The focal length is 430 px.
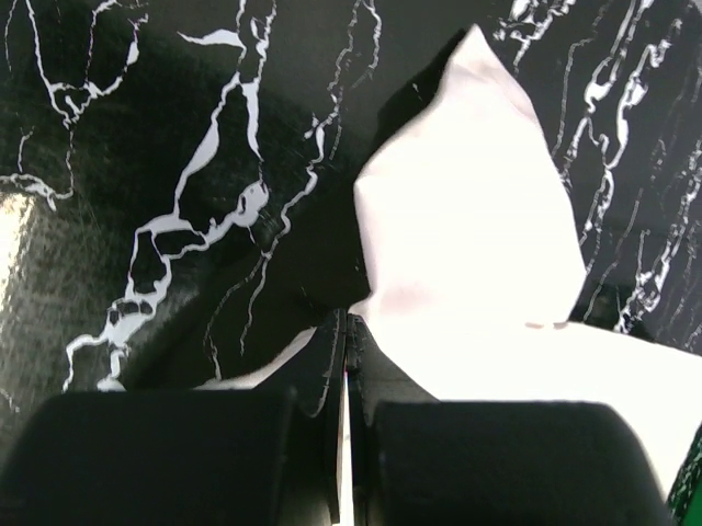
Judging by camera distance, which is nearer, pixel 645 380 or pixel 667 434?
pixel 645 380

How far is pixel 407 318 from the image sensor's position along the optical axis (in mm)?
239

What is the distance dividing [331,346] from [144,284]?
10.3 centimetres

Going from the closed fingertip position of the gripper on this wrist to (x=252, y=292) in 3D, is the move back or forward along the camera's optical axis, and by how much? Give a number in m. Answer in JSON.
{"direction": "forward", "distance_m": 0.046}

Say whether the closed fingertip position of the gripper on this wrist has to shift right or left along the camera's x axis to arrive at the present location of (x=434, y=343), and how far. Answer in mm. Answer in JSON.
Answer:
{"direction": "right", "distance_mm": 51}

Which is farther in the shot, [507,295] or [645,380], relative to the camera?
[645,380]

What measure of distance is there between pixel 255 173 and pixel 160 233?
4.5 centimetres

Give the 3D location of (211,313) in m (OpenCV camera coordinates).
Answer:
(-0.062, 0.021, 0.188)

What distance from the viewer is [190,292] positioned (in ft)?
0.593

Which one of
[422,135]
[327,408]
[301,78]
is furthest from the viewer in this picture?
[422,135]

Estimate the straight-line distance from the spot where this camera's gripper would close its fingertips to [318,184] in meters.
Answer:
0.076

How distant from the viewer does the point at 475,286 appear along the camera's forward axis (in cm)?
25.4

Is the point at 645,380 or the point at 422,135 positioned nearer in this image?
the point at 422,135

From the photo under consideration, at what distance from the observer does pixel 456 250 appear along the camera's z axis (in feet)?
0.786

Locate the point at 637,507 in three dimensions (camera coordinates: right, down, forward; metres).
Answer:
(0.020, 0.017, 0.030)

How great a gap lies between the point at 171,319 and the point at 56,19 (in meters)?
0.113

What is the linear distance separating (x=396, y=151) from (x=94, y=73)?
12.7cm

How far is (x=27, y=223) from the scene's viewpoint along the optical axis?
0.481 ft

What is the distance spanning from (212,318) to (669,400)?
1.666 ft

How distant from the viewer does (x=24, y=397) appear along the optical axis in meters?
0.160

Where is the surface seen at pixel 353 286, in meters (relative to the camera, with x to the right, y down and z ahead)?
(0.001, 0.010, 0.221)

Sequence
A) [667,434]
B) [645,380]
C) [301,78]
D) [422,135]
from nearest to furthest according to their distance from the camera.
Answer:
[301,78]
[422,135]
[645,380]
[667,434]

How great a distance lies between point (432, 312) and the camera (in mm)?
246

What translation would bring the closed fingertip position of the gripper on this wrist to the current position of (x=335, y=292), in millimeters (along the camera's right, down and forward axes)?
(-7, -7, 68)

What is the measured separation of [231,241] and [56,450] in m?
0.157

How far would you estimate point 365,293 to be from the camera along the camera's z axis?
22.7 cm

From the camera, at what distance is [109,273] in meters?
0.163
